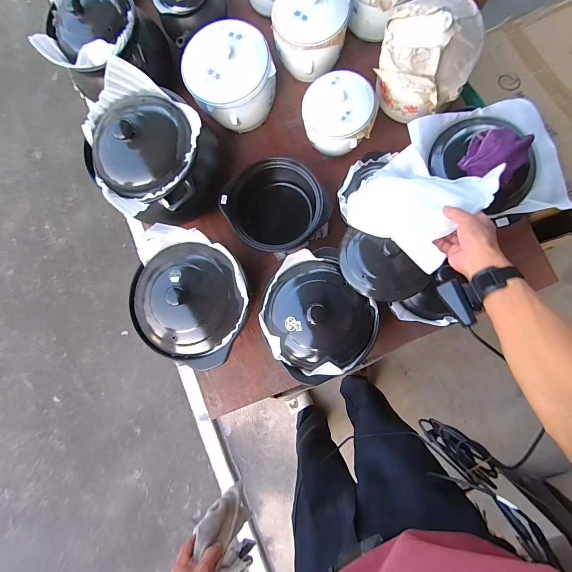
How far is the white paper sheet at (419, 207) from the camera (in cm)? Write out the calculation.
Edge pixels: (502, 164), (419, 267)
True size ≈ 25.8 cm
Size in the image = √((502 − 419)² + (267 − 164)²) = 132 px
Focal length ≈ 310 px
Depth = focal length × true size / size in the image = 310 × 25.8 / 132 = 60.6 cm
